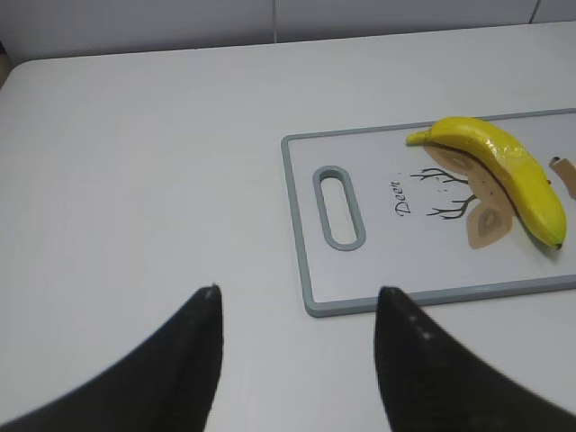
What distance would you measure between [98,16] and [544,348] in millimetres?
662

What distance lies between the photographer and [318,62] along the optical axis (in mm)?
624

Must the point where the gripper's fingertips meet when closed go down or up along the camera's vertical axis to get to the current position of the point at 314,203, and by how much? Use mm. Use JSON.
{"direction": "up", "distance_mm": 32}

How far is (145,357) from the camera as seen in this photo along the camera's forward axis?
0.269 feet

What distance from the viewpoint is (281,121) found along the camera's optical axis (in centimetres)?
54.2

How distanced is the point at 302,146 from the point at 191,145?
0.434 feet

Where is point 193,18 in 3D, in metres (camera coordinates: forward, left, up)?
(0.641, 0.140, 0.267)

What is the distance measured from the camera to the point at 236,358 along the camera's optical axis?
351 mm

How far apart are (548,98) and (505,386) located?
0.574m

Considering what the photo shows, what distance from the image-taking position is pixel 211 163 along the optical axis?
49.9 cm

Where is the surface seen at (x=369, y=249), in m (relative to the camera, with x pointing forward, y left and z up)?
(0.407, -0.073, -0.043)

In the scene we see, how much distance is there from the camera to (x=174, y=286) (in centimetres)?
39.6

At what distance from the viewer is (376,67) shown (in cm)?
61.1

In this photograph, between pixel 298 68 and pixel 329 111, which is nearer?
pixel 329 111

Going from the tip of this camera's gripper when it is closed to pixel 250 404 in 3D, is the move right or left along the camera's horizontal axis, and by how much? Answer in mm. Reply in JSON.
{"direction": "left", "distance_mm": 31}

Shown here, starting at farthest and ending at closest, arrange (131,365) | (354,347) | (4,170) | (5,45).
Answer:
(5,45) → (4,170) → (354,347) → (131,365)

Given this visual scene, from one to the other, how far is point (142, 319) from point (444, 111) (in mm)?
411

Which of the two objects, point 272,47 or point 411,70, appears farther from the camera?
point 272,47

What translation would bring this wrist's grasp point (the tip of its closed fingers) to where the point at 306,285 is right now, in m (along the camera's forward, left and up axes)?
(0.266, -0.012, -0.039)

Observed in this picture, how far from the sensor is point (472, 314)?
36.8 cm

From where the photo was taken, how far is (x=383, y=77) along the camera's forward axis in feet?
1.943

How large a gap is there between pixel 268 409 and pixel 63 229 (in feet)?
0.889

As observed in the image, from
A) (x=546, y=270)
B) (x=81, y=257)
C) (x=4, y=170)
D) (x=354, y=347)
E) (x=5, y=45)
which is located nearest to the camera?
(x=354, y=347)

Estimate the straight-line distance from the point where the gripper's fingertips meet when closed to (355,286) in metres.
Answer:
0.272

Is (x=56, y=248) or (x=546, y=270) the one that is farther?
(x=56, y=248)

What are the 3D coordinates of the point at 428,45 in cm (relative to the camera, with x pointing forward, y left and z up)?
(64.0, -19.9, 22.8)

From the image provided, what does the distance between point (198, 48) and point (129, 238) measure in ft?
1.187
